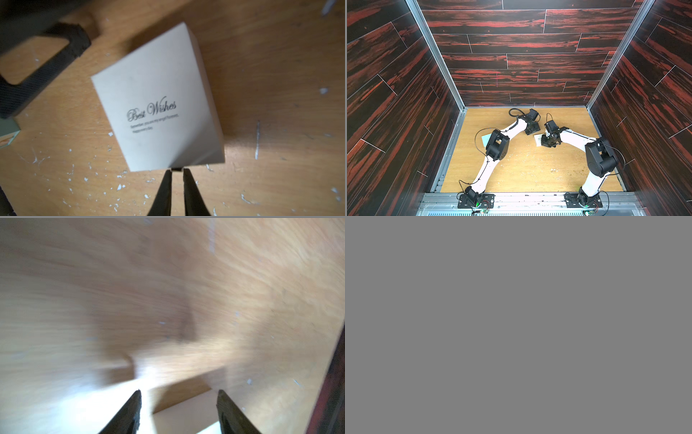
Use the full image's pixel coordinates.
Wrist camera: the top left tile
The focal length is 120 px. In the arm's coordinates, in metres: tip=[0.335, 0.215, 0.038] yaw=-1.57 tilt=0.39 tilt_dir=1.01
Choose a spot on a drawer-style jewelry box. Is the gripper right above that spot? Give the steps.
Drawer-style jewelry box: at (158, 97)
Where the gripper would land: (184, 152)
Offset right in the image ≈ -0.008 m
Offset up in the image ≈ 0.059 m
Image right, in the arm's axes = (cos(yaw), sin(yaw)) = (cos(-1.57), sin(-1.57)) = (0.001, -1.000)
Image up, in the arm's axes = (-sin(yaw), cos(yaw)) = (1.000, 0.001)
Move = offset right × image right + offset up × image up = -0.008 × (0.001, -1.000) + 0.059 × (1.000, 0.001) = (0.059, 0.008) m
New position = tip + move = (0.335, 0.215) + (0.059, 0.008) = (0.394, 0.223) m
Length of the move = √(0.059² + 0.008²) = 0.060 m
Lined up (within 0.02 m)? 0.060 ≥ 0.02, so no
